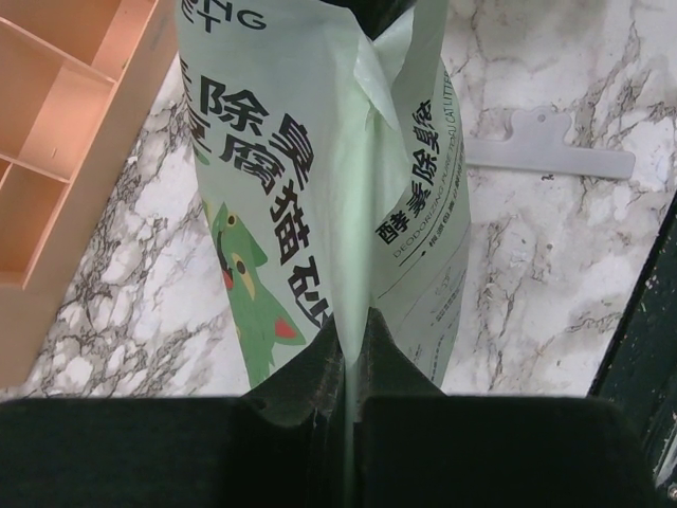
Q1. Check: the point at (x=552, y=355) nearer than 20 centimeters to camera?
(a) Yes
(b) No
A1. (b)

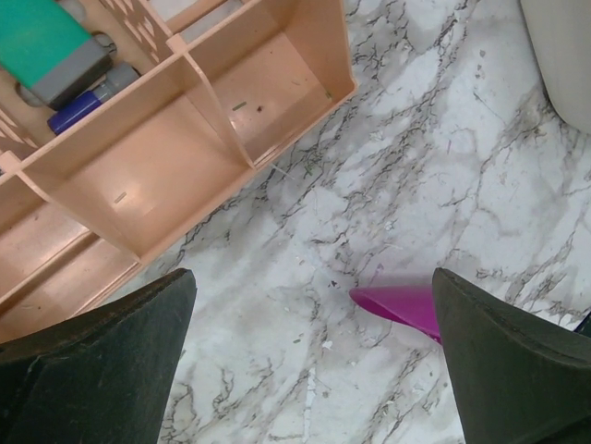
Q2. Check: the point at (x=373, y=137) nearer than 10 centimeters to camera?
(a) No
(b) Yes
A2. (a)

